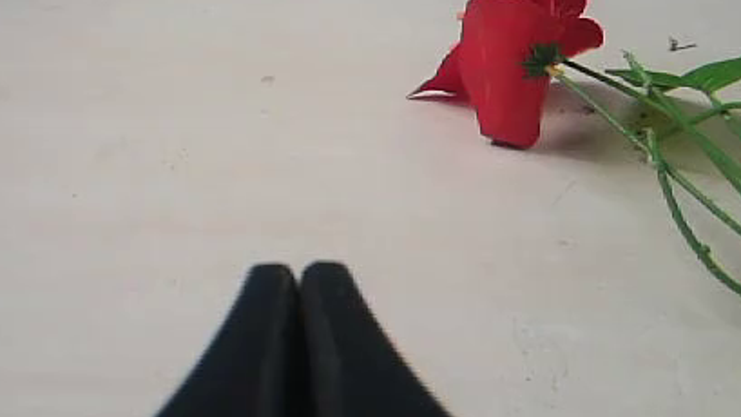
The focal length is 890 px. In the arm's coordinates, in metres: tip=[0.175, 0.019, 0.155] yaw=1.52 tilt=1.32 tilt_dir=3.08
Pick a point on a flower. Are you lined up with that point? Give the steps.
Flower: pixel (517, 55)
Going straight down, the gripper lands: below the picture
Offset right in the picture ≈ 0.117 m
Offset up in the picture ≈ 0.287 m
Picture right, in the arm's axes = (cos(yaw), sin(yaw)) = (cos(1.52), sin(1.52)) = (0.051, 0.999)
Picture up, in the arm's axes = (-sin(yaw), cos(yaw)) = (-0.999, 0.051)
Move = offset right × picture right + offset up × picture up = 0.117 × (0.051, 0.999) + 0.287 × (-0.999, 0.051) = (-0.281, 0.132) m
Target = tip + move = (0.175, 0.019) + (-0.281, 0.132) = (-0.106, 0.151) m
Length of the move = √((-0.281)² + 0.132²) = 0.310 m
Lined up (within 0.02 m)? 0.310 ≥ 0.02, so no
